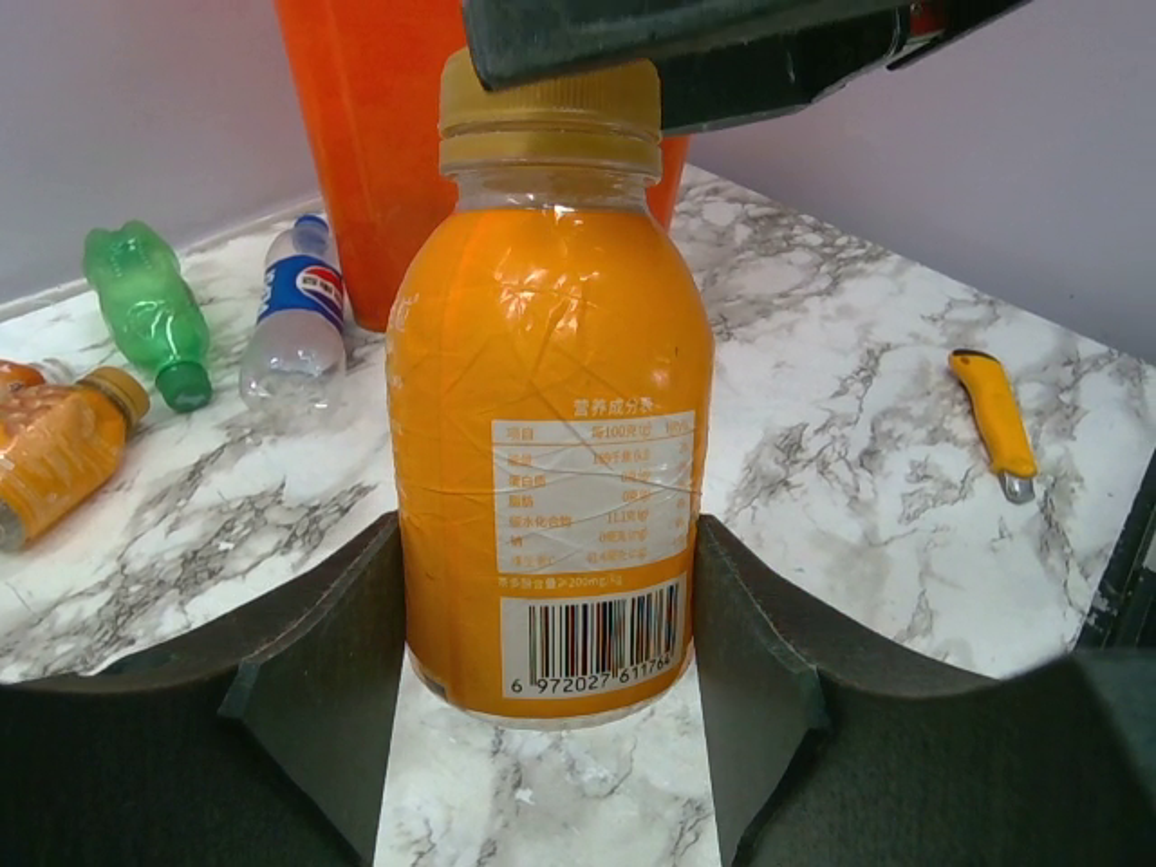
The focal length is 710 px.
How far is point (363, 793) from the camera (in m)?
0.11
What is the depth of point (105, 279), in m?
0.49
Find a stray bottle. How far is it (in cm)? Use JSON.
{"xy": [150, 307], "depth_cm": 47.8}
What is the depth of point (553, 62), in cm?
9.0
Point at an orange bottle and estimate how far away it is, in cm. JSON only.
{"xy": [548, 344], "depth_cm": 10.8}
